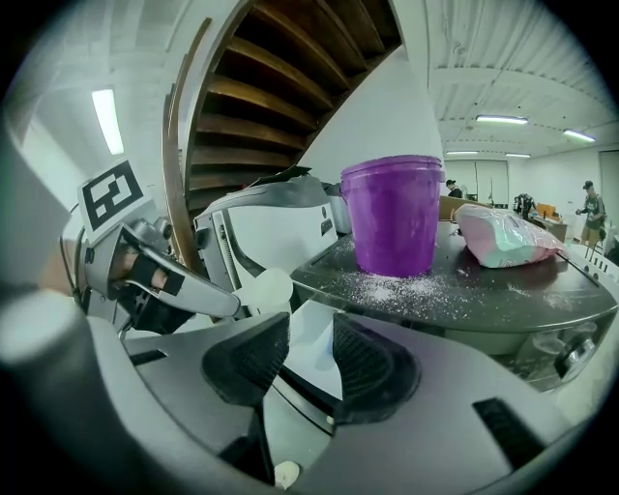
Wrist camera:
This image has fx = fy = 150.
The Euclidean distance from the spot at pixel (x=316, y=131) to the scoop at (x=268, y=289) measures 72.8 inches.
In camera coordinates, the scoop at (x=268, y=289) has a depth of 6.7 inches.
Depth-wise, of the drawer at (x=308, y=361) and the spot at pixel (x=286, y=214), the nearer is the drawer at (x=308, y=361).
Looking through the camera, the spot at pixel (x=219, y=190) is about 56.3 inches away.
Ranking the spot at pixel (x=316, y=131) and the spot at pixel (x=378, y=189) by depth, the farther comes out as the spot at pixel (x=316, y=131).
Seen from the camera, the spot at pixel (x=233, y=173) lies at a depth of 54.2 inches.
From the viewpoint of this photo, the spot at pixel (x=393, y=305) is 5.8 inches away.
